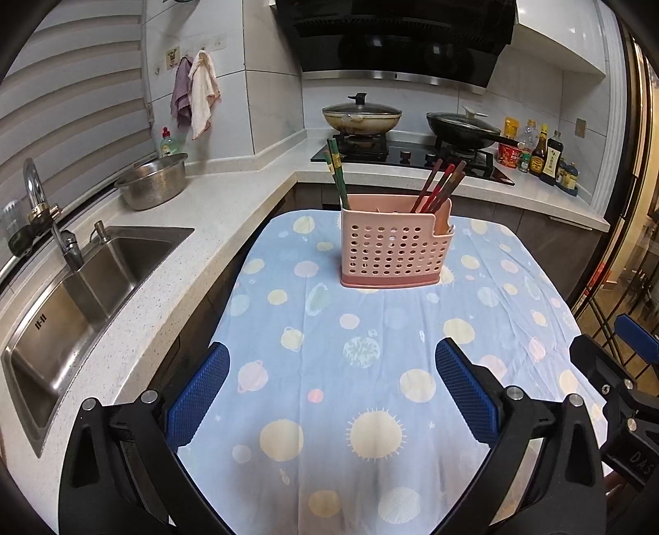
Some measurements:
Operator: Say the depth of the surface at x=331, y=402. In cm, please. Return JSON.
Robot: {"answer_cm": 27.6}
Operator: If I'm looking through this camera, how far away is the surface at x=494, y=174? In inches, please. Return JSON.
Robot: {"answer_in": 30.2}
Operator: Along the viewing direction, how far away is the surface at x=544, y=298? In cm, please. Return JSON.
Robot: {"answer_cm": 38.4}
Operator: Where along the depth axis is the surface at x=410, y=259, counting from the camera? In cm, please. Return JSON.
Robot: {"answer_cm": 39.9}
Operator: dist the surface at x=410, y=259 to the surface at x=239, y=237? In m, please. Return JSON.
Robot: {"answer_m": 0.331}
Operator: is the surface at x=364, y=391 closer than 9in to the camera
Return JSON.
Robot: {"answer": false}
